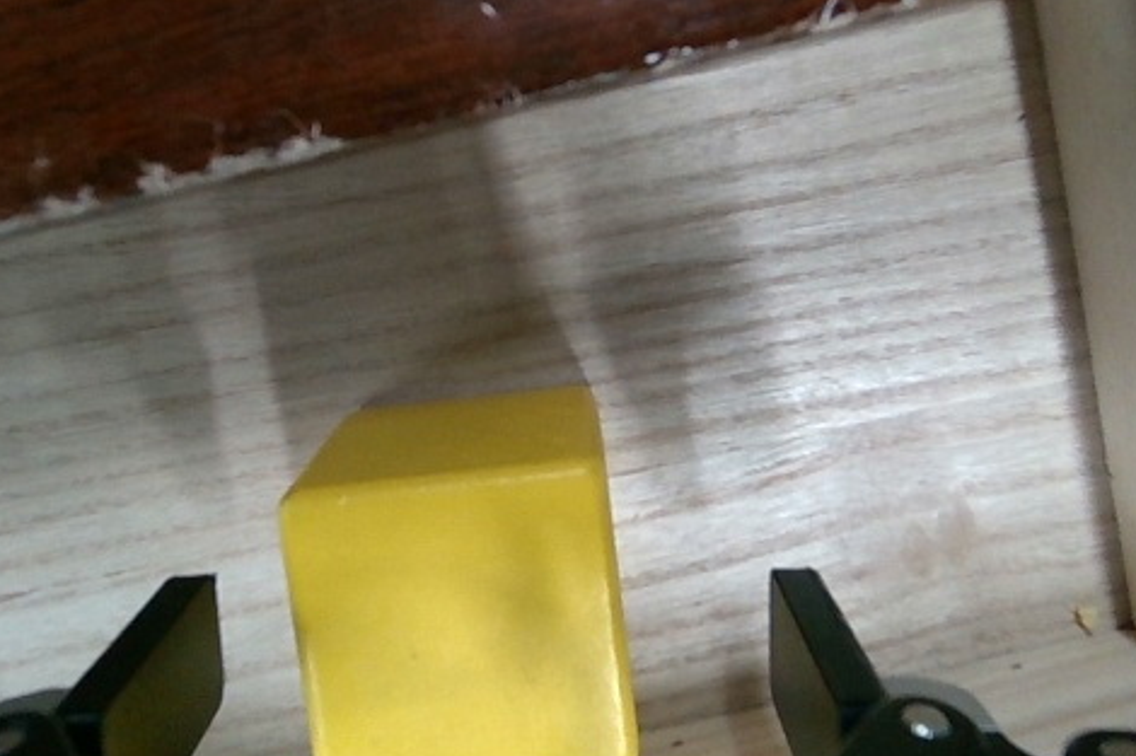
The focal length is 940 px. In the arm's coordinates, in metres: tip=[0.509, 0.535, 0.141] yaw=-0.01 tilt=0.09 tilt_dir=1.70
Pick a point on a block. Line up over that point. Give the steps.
Block: pixel (460, 592)
Going straight down, the gripper lands at: (495, 588)
Gap right in the image ~ -0.004 m
Gap up in the image ~ 0.009 m
Image right, in the arm's axes = (cos(yaw), sin(yaw)) = (cos(-0.01), sin(-0.01)) = (1.000, -0.010)
Image up, in the arm's axes = (-sin(yaw), cos(yaw)) = (0.010, 1.000)
Move = gap right * image right + gap up * image up = -0.004 * (1.000, -0.010) + 0.009 * (0.010, 1.000) = (-0.004, 0.009) m
New position = tip + move = (0.509, 0.535) + (-0.004, 0.009) = (0.505, 0.544) m
Length of the move = sqrt((-0.004)**2 + 0.009**2) = 0.010 m
Lined up to begin with (within 0.02 m)? 0.010 < 0.02, so yes
